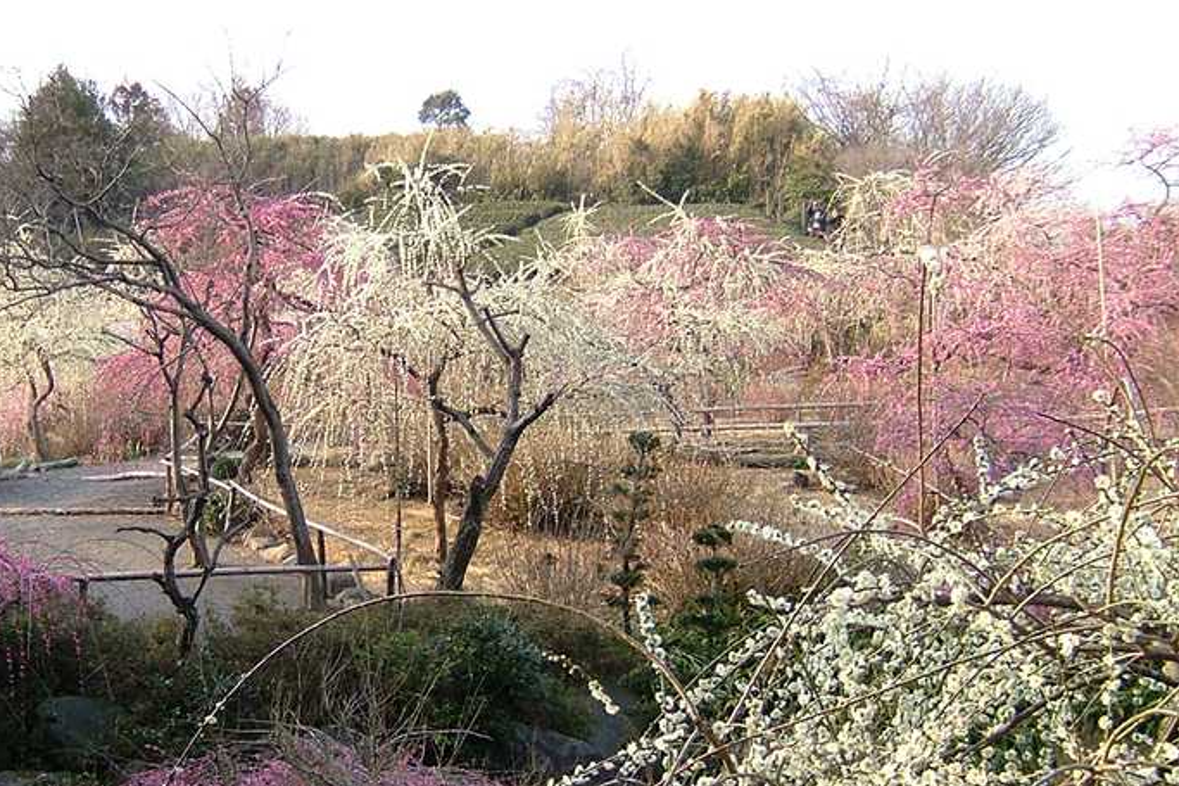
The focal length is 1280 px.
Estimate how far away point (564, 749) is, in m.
5.504
